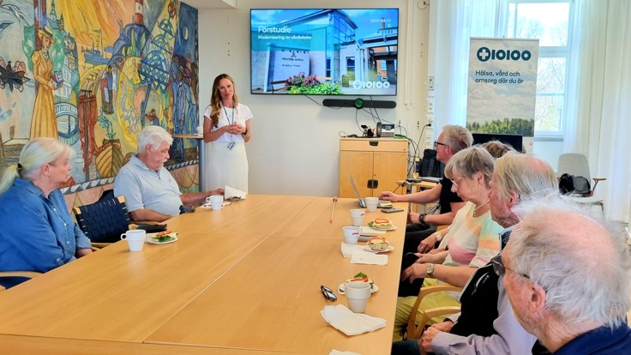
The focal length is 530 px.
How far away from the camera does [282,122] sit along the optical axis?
749 cm

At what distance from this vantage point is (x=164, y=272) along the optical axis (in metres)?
2.26

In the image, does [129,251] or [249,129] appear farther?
[249,129]

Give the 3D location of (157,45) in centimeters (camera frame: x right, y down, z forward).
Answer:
(-181, -151, 610)

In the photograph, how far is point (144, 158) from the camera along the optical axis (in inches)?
151

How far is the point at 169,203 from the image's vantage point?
3.94 m

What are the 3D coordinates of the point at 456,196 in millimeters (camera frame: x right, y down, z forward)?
(987, 135, 3730)

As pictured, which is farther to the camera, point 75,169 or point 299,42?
point 299,42

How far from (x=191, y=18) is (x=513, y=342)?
258 inches

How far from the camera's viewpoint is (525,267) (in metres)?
1.20

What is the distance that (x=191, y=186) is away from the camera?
712 centimetres

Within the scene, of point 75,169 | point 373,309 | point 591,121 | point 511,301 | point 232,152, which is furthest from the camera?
point 591,121

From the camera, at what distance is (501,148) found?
10.4 feet

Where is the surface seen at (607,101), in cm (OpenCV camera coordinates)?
(361, -94, 660)

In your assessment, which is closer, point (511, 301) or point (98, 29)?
point (511, 301)

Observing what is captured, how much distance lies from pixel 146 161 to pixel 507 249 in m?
3.06

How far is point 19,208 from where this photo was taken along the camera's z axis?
2.56 metres

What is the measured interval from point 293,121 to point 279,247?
4.91 meters

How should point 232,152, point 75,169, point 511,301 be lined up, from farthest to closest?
1. point 232,152
2. point 75,169
3. point 511,301

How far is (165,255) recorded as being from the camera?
2.53 m

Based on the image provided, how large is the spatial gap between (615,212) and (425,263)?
5.00 metres

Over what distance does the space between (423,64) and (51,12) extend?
454cm

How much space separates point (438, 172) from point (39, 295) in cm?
467
